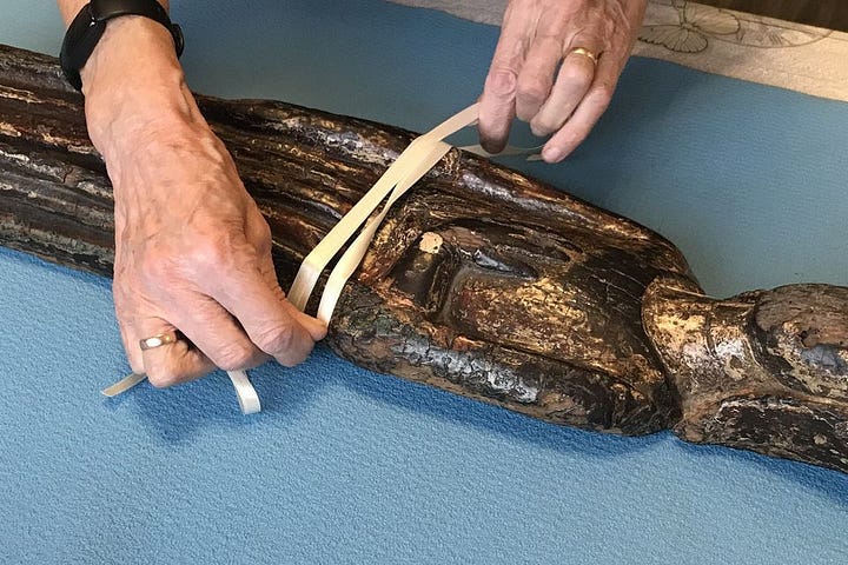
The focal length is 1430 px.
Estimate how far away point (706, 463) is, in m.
0.849
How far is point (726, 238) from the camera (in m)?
0.965
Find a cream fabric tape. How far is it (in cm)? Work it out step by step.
Location: (346, 231)
Edge pixels: (106, 393), (477, 111)
Span in the image = √((477 - 106)² + (393 - 111)²) = 466 px
Physical span ≈ 28.0 cm
Distance = focal length × physical span / span in the image = 1430 × 28.0 / 466 = 85.9 cm
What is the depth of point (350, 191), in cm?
88.7
